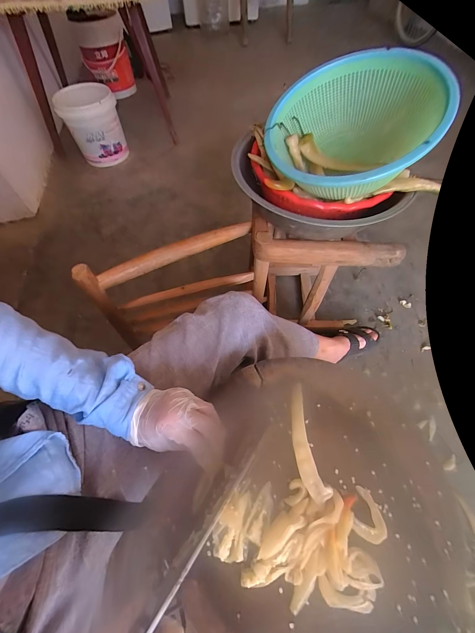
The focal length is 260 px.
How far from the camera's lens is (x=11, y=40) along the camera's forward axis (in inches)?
36.41

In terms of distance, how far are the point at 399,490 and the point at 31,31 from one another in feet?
6.144

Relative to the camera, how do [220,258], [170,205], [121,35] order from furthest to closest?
1. [121,35]
2. [170,205]
3. [220,258]

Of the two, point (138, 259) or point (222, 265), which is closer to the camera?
point (138, 259)

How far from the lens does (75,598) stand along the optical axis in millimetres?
289

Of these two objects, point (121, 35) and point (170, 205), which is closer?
point (170, 205)

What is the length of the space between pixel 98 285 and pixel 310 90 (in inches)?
21.86

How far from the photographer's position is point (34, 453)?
0.289 metres

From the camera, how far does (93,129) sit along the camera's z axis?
3.703 ft

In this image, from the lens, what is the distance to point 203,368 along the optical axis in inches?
16.33

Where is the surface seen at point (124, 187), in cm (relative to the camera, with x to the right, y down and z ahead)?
(-52.4, -59.5, 121.1)

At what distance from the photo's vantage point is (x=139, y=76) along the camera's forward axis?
1.610 m

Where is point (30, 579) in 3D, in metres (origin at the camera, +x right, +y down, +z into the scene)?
(-0.193, 0.246, 0.245)

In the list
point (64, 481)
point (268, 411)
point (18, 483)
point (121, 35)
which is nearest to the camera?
point (18, 483)

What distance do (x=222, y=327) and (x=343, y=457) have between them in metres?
0.251

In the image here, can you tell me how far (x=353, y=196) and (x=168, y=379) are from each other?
0.446m

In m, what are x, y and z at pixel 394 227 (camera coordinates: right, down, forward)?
(0.655, -0.371, 1.094)

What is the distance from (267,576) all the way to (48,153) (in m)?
1.642

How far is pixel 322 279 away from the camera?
619 mm

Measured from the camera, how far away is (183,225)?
3.848 feet

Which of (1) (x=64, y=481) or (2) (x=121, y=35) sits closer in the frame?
(1) (x=64, y=481)

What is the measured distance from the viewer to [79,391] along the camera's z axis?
0.314 metres

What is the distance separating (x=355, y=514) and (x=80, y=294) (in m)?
1.050
